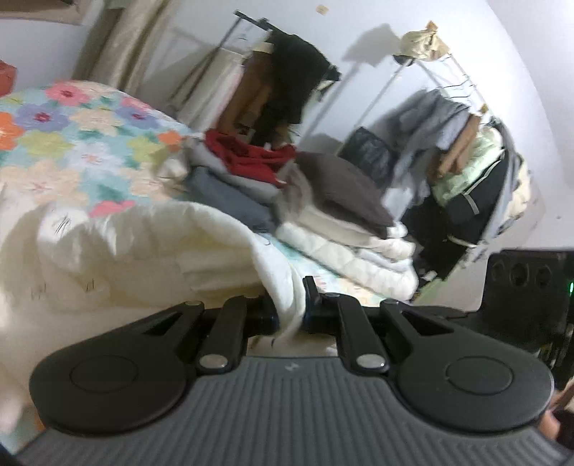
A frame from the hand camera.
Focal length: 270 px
Where in the image do you see a flowered bedspread, and how far from the camera (in centimeters)?
x=83, y=143, 43 centimeters

Find a clothes rack. Give the pixel, then the depth in centimeters.
x=466, y=143, 116 centimeters

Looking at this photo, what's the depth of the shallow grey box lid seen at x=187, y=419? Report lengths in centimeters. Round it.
shallow grey box lid not visible

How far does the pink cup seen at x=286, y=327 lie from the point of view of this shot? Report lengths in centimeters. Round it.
no pink cup in view

